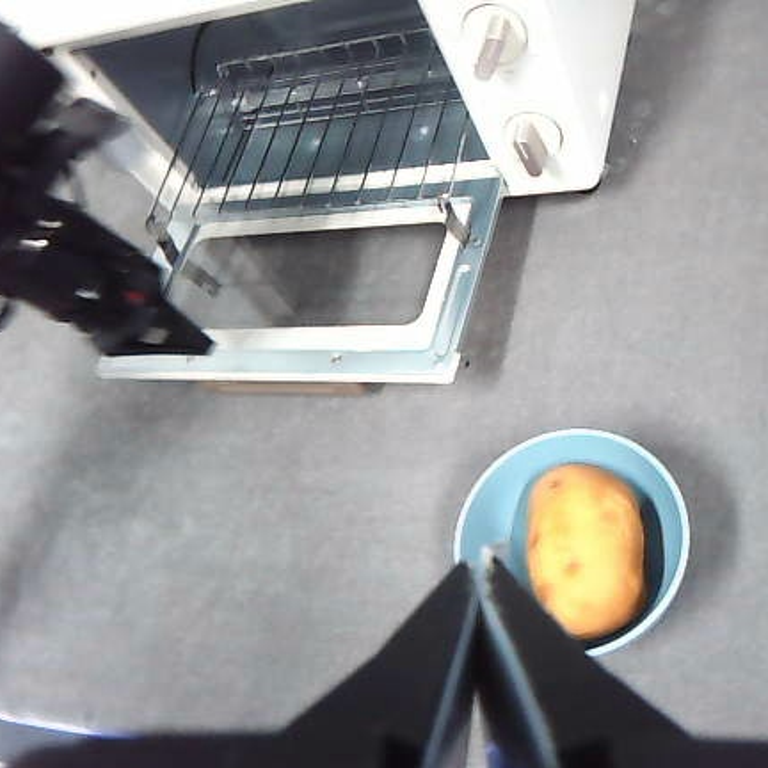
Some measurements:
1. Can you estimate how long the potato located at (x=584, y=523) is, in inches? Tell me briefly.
Best guess, 3.4 inches.
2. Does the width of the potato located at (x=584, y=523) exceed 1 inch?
yes
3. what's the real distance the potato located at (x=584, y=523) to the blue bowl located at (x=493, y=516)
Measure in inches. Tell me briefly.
approx 2.7 inches
